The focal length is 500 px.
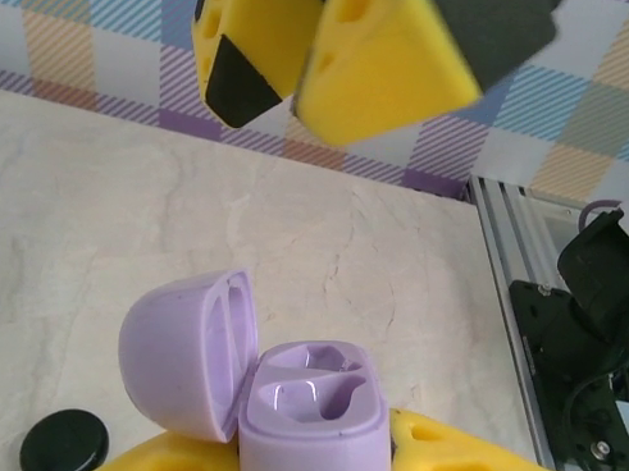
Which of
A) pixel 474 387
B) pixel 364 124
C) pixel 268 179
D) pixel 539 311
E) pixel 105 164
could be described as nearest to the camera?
pixel 364 124

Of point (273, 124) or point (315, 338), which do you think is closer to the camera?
point (315, 338)

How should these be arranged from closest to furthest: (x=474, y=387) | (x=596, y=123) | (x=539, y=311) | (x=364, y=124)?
(x=364, y=124)
(x=474, y=387)
(x=539, y=311)
(x=596, y=123)

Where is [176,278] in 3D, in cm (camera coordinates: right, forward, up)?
(-12.2, 44.4, -3.8)

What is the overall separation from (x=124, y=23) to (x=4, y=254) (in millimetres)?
349

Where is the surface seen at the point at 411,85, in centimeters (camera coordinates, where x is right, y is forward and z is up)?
(2.2, 11.3, 3.4)

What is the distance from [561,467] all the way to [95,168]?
1.706ft

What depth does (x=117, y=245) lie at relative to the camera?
46.1 centimetres

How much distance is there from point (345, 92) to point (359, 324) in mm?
354

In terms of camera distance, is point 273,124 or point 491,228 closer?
point 491,228

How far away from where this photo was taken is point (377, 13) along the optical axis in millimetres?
104

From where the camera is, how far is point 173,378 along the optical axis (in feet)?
0.203

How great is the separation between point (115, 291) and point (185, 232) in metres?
0.097

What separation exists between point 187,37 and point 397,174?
0.332 metres

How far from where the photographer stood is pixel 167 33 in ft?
2.080

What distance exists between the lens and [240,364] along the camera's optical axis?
0.077 m

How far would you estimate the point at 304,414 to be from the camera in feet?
0.227

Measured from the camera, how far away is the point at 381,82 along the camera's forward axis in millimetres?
113

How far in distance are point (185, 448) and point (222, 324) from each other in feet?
0.059

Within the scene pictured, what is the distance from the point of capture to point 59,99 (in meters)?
0.703

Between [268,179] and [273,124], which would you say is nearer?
[268,179]

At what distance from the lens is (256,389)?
2.65 inches

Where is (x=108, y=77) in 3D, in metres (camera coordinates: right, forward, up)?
(-0.275, 0.676, 0.211)
